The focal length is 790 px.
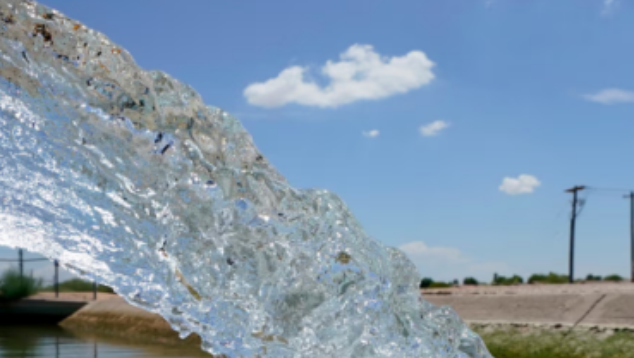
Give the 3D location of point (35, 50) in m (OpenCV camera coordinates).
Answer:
(-1.03, -0.47, 2.80)

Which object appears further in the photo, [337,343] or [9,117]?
[337,343]

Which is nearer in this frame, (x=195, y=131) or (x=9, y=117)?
(x=9, y=117)

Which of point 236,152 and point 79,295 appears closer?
point 236,152

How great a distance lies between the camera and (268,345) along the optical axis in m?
3.63

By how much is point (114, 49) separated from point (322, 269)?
1395 mm

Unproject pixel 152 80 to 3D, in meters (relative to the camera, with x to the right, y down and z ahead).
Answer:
(-0.67, -0.40, 3.18)

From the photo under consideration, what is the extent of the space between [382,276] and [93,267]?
1374mm

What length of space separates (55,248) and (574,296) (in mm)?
13882

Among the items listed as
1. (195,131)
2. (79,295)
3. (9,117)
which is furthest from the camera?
(79,295)

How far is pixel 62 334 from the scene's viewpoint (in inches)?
975

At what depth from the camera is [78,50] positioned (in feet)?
9.57

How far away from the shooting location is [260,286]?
3565mm

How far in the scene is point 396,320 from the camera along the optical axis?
3860 mm

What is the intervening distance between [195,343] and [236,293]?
58.1 feet

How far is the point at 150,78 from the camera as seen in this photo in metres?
3.17

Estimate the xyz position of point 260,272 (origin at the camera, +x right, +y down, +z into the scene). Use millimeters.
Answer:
(-262, 427, 3567)

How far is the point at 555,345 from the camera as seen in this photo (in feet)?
42.7

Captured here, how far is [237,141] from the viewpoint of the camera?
350cm

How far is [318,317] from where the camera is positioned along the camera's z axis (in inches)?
144

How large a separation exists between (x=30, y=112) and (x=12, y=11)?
384mm

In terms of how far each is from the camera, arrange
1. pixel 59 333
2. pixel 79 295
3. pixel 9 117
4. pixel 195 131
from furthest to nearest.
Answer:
pixel 79 295, pixel 59 333, pixel 195 131, pixel 9 117

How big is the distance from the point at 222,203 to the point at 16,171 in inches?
35.9
